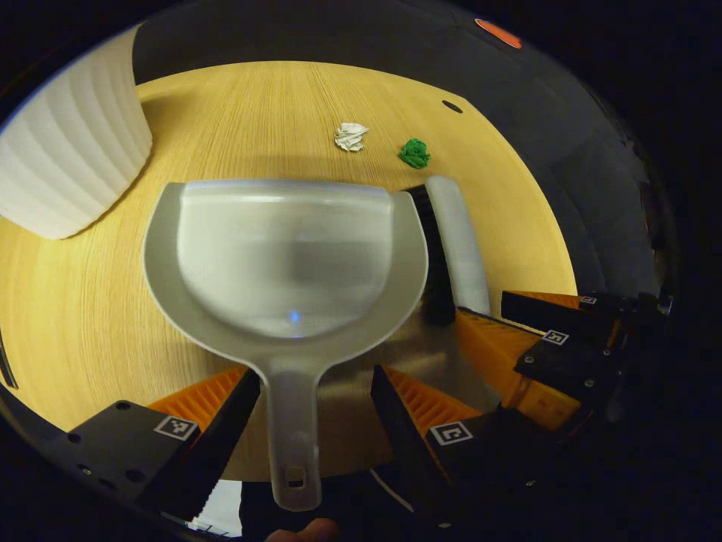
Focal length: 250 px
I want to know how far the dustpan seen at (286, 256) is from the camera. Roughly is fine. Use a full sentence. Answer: In camera coordinates, the dustpan seen at (286, 256) has a depth of 159 mm.
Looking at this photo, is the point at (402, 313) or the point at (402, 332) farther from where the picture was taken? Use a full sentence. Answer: From the camera's viewpoint, the farther of the point at (402, 313) and the point at (402, 332) is the point at (402, 332).
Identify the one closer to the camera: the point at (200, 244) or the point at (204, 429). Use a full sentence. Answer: Checking the point at (200, 244) against the point at (204, 429), the one with less depth is the point at (204, 429).
